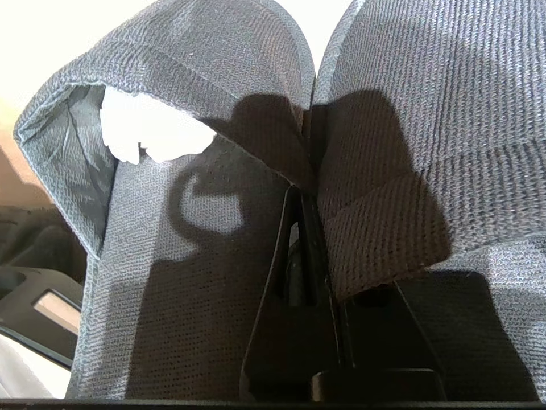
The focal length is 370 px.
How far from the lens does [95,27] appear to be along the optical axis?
0.410 meters

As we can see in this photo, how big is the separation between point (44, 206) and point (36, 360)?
0.283m

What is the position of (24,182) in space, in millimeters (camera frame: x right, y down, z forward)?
(-319, -29, 485)

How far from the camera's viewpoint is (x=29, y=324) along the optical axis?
10.84 inches

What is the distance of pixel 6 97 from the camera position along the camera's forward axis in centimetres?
44.5

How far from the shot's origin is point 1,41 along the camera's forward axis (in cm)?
42.2

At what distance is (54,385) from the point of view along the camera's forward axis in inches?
10.93

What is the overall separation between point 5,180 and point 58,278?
0.242 metres

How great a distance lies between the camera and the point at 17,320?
0.894 feet

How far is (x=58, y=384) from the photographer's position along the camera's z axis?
0.910ft

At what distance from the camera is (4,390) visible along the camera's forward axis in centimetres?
28.4

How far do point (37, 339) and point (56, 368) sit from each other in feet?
0.082

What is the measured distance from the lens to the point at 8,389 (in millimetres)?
281

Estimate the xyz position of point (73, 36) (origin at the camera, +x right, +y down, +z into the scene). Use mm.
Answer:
(-219, -185, 415)

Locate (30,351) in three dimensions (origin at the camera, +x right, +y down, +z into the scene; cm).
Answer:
(-17.1, 10.3, 26.6)
